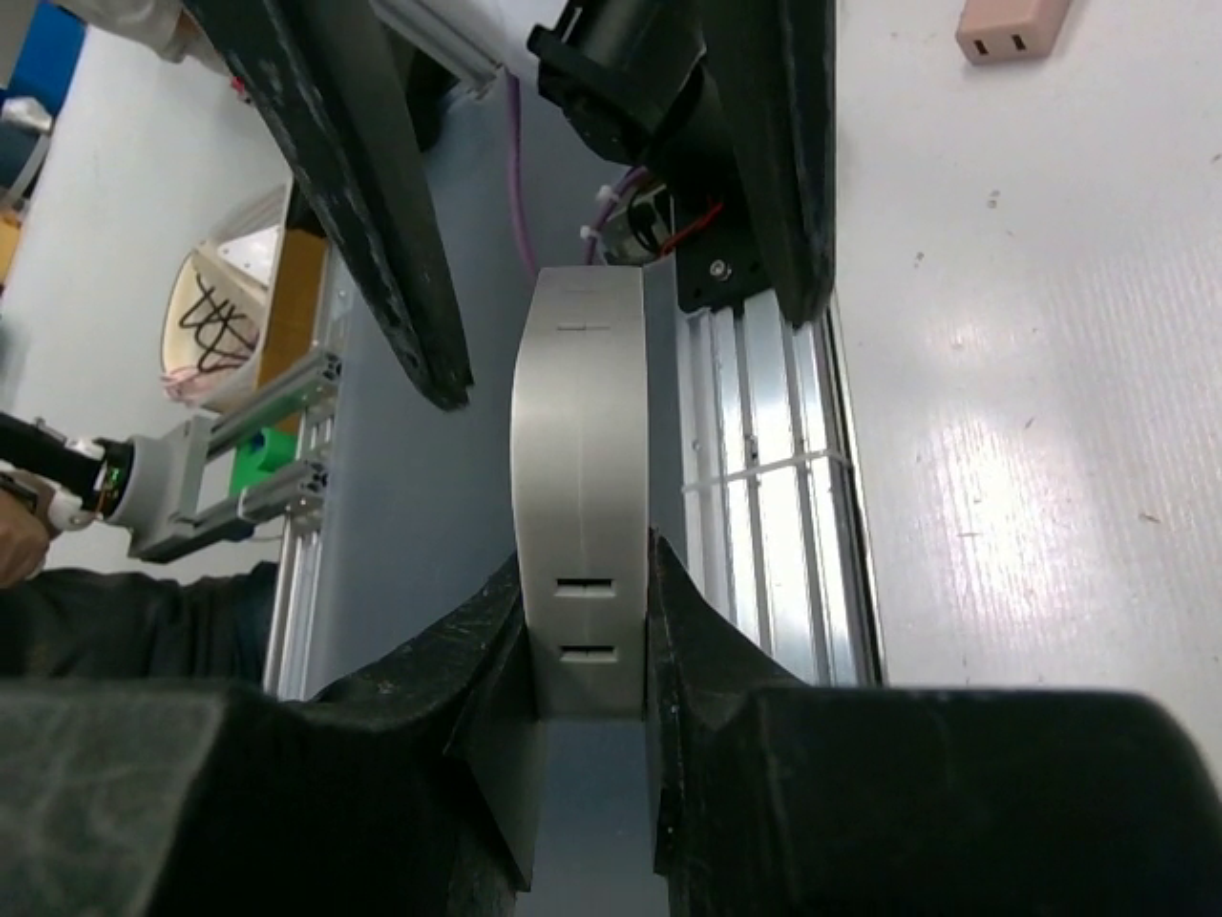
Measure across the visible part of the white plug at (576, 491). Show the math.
Actual size ≈ 1.6 cm
Edge pixels: (512, 491), (648, 491)
Apparent size = 648 − 512 = 136 px
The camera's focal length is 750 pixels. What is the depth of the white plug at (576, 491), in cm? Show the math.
Depth = focal length × actual size ÷ apparent size = 750 × 1.6 ÷ 136 = 8.8 cm
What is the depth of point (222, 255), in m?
1.228
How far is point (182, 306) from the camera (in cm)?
128.8
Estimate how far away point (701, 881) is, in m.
0.029
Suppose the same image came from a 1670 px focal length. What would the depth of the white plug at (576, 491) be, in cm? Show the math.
Depth = focal length × actual size ÷ apparent size = 1670 × 1.6 ÷ 136 = 19.6 cm
